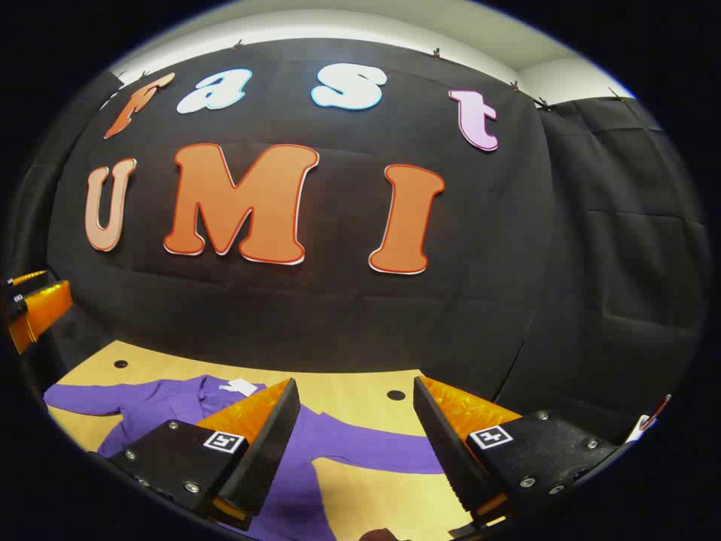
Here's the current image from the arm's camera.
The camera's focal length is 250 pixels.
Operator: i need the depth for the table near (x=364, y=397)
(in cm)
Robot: The table near (x=364, y=397) sits about 55.3 cm away.
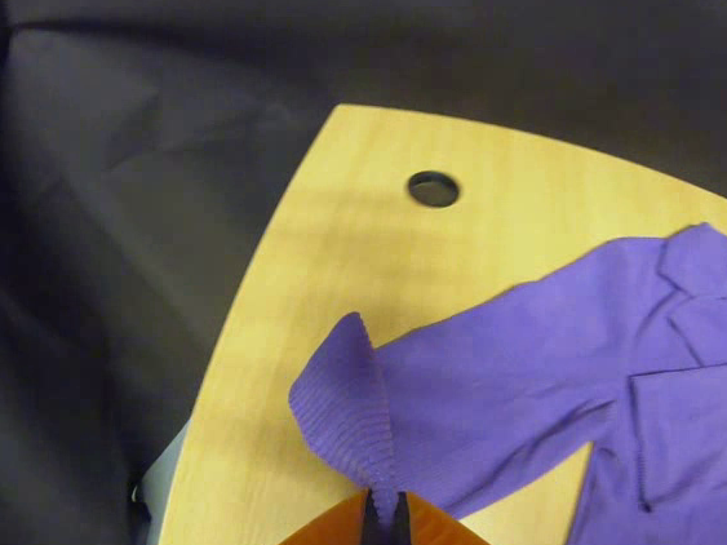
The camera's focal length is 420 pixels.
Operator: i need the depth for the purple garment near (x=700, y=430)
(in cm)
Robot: The purple garment near (x=700, y=430) sits about 24.5 cm away.
